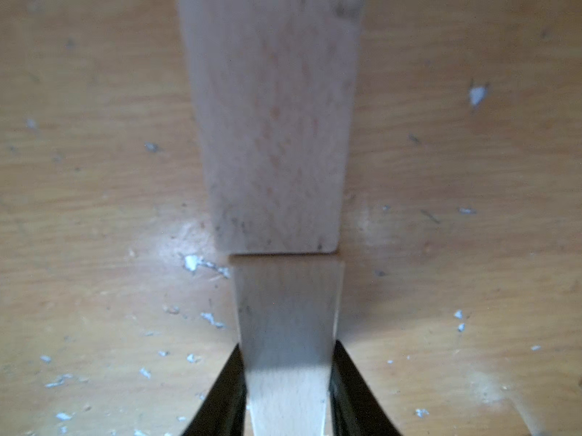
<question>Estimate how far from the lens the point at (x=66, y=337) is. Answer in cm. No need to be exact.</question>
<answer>Maybe 9 centimetres.</answer>
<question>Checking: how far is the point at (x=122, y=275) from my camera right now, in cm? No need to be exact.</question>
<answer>It's about 8 centimetres away.</answer>
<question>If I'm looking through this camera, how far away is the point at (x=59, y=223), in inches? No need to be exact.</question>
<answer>Close to 3 inches.</answer>
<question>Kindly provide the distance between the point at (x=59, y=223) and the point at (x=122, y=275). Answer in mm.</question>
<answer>Somewhere around 22 millimetres.</answer>
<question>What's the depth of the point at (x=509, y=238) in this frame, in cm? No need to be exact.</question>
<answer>Maybe 8 centimetres.</answer>
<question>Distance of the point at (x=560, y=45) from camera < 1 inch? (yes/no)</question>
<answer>No</answer>
